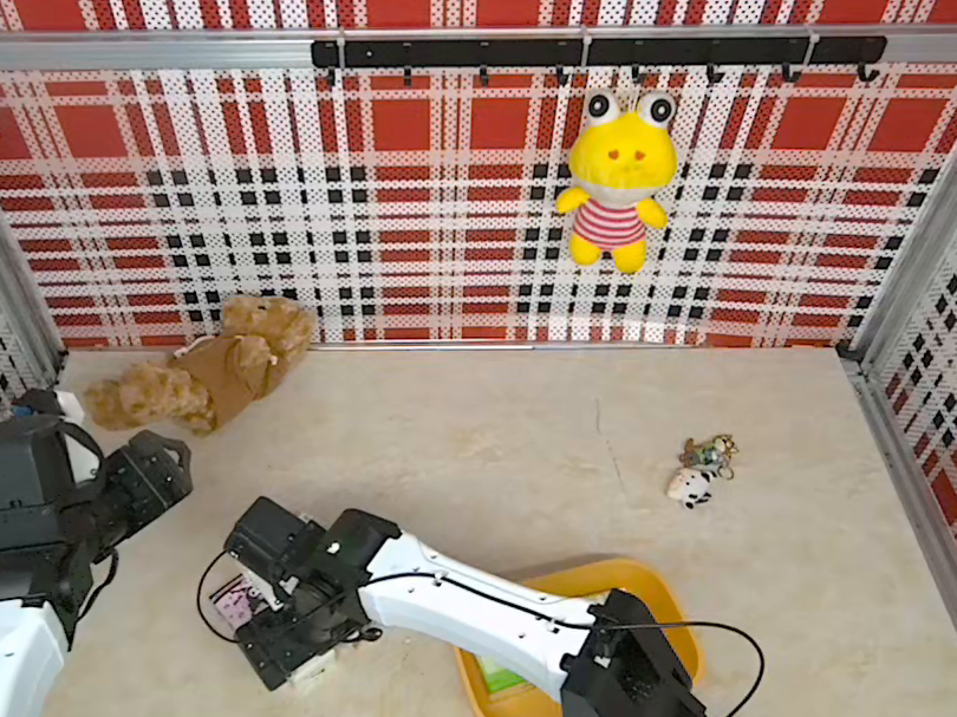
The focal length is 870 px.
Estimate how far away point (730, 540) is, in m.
1.041
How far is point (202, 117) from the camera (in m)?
0.998
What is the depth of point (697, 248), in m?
1.166
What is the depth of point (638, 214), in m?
1.005
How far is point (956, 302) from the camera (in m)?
1.090
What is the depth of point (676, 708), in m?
0.631
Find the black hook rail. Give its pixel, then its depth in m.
(404, 53), 0.896 m
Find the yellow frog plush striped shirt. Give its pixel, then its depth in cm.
(622, 155), 92.6 cm
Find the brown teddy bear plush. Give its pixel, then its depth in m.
(201, 384), 1.074 m
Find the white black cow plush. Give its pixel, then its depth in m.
(692, 488), 1.063 m
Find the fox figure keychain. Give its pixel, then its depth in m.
(721, 452), 1.102 m
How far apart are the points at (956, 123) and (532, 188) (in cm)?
49.4
